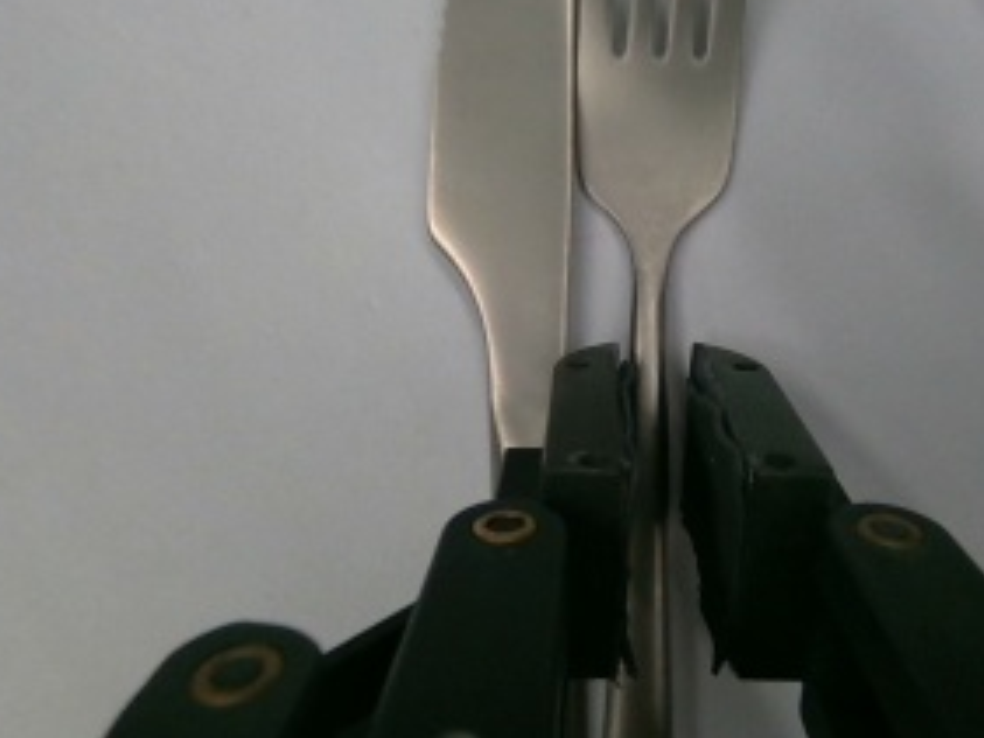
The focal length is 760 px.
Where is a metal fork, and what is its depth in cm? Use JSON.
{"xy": [656, 68], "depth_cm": 11.1}
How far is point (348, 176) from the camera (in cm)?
11.3
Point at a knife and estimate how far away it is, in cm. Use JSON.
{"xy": [502, 96], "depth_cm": 11.2}
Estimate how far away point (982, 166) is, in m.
0.110
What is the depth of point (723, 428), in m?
0.079
